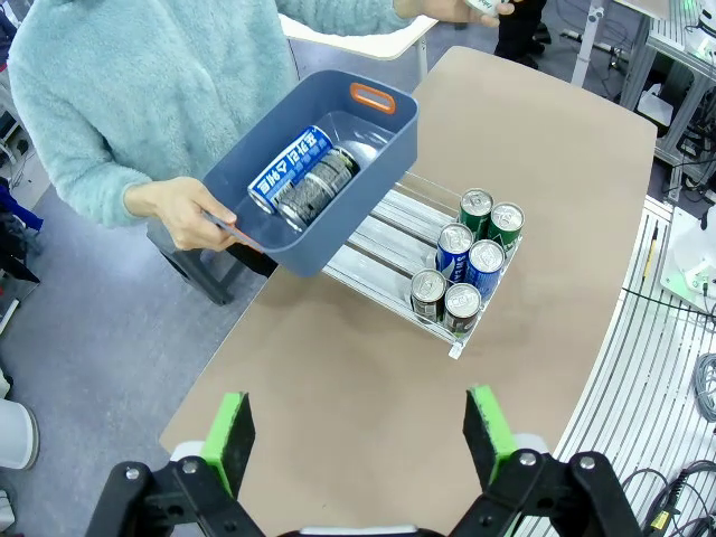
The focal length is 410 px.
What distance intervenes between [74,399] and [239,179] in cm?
189.2

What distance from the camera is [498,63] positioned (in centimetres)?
91.6

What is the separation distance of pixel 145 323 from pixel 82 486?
942 mm

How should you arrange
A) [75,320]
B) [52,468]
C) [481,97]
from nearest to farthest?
[481,97], [52,468], [75,320]

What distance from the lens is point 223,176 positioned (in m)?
0.563

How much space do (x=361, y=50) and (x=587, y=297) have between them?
0.868 m

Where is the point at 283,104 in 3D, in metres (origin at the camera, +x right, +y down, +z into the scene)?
(-0.119, -0.262, 0.586)

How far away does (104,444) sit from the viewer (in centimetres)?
155.1

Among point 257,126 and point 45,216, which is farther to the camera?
point 45,216

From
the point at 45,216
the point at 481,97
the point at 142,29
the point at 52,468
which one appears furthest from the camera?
the point at 45,216

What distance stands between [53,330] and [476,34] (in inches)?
129.59

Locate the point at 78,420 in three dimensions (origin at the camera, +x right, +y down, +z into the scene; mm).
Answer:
(-1449, 767, 1618)

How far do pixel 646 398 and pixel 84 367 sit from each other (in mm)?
2338

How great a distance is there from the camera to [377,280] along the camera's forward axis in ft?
2.348

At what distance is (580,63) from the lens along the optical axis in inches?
58.83

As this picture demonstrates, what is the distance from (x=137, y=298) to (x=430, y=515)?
1.848 meters

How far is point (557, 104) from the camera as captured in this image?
2.723 feet

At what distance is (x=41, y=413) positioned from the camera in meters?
1.656

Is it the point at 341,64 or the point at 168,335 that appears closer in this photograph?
the point at 168,335

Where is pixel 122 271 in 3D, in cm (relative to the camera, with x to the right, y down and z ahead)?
(-131.0, -0.2, 196.0)

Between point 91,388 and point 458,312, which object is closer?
point 458,312

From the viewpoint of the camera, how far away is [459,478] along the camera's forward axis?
0.562 meters

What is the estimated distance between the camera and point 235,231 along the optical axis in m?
0.516
